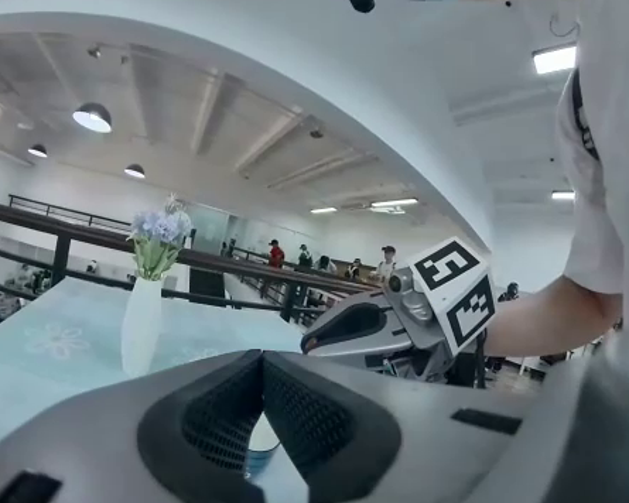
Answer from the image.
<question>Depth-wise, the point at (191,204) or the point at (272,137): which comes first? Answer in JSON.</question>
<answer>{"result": "point at (272,137)"}</answer>
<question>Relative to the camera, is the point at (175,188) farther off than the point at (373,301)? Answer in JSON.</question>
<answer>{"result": true}</answer>
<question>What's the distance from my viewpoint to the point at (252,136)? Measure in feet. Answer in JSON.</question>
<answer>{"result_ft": 13.4}</answer>
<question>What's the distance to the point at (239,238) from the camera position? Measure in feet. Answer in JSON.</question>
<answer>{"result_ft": 16.9}</answer>
